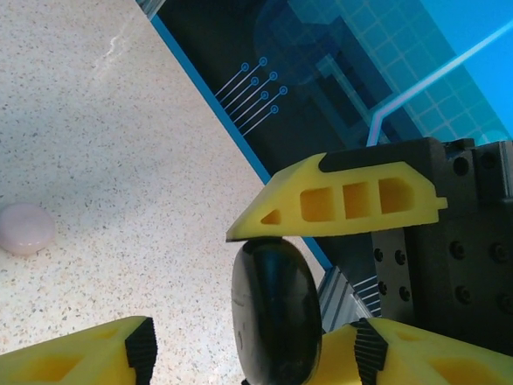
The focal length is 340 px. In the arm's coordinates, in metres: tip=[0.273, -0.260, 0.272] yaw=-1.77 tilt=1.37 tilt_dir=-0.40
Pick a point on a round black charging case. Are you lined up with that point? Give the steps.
Round black charging case: pixel (273, 320)
Going straight down, the gripper lands at: (255, 334)
Offset right in the picture ≈ 0.000 m
Offset up in the picture ≈ 0.002 m
Picture right, in the arm's axes = (cos(yaw), sin(yaw)) = (cos(-1.77), sin(-1.77)) = (-0.198, -0.980)
Picture up, in the arm's axes = (-sin(yaw), cos(yaw)) = (0.980, -0.198)
Move = offset right * picture right + offset up * picture up = 0.000 * (-0.198, -0.980) + 0.002 * (0.980, -0.198) = (0.002, 0.000) m
Goal = tip + move = (0.273, -0.260) + (0.002, 0.000) = (0.275, -0.260) m
Length of the move = sqrt(0.002^2 + 0.000^2) = 0.002 m
Lined up (within 0.02 m)? 0.002 < 0.02, so yes
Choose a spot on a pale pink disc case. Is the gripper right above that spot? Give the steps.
Pale pink disc case: pixel (24, 229)
Going straight down, the gripper lands at: (255, 334)
Offset right in the picture ≈ -0.053 m
Offset up in the picture ≈ 0.159 m
Picture right, in the arm's axes = (cos(yaw), sin(yaw)) = (cos(-1.77), sin(-1.77)) = (-0.198, -0.980)
Picture up, in the arm's axes = (-sin(yaw), cos(yaw)) = (0.980, -0.198)
Move = offset right * picture right + offset up * picture up = -0.053 * (-0.198, -0.980) + 0.159 * (0.980, -0.198) = (0.166, 0.020) m
Goal = tip + move = (0.273, -0.260) + (0.166, 0.020) = (0.439, -0.240) m
Length of the move = sqrt(0.166^2 + 0.020^2) = 0.167 m
Lined up (within 0.02 m)? 0.167 >= 0.02, so no
